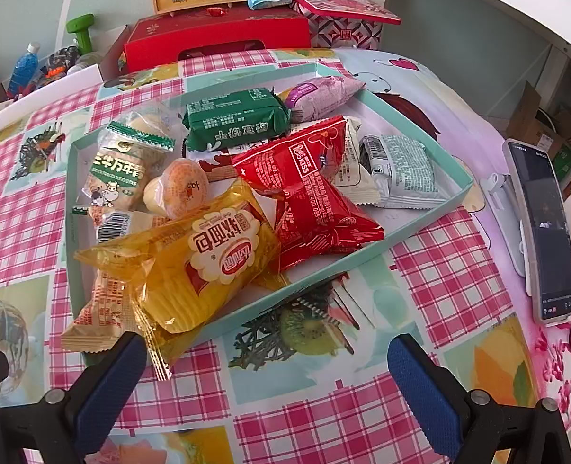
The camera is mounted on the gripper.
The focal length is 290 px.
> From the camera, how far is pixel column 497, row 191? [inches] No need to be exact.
Depth: 10 inches.
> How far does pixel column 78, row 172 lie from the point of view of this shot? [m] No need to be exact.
The depth is 0.23 meters.
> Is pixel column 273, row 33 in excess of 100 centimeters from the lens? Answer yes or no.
No.
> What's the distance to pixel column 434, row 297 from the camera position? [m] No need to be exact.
The camera is 0.17 meters from pixel column 434, row 297.
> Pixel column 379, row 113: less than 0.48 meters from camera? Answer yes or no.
Yes.
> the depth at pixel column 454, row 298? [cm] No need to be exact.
I'd say 17 centimeters.
